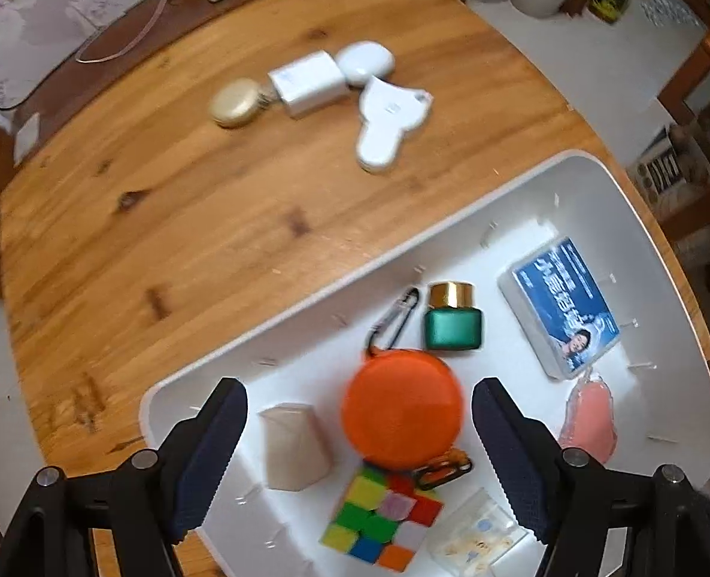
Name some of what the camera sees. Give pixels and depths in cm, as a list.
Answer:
- table [146,223]: 28.9 cm
- green jar [452,328]: 21.4 cm

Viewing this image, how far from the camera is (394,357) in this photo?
0.21 m

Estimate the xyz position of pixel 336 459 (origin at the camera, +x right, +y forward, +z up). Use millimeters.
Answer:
(-13, 237, -119)

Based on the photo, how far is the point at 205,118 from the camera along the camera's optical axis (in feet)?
1.00

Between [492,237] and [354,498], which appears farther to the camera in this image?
[492,237]

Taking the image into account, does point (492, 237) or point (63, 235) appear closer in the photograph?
point (492, 237)

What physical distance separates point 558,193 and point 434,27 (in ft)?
0.77

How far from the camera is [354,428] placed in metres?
0.20

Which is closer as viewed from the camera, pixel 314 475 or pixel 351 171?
pixel 314 475

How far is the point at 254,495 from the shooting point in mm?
224

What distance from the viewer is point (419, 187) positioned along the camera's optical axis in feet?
0.90

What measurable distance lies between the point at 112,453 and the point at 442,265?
0.32m

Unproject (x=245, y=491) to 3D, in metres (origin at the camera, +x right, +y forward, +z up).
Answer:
(-0.075, 0.218, -0.140)

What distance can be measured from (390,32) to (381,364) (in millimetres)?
324

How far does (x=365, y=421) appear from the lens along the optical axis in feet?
0.67

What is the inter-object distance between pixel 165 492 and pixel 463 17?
451 millimetres

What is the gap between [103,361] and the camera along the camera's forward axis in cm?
26.8

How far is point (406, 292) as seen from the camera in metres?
0.25
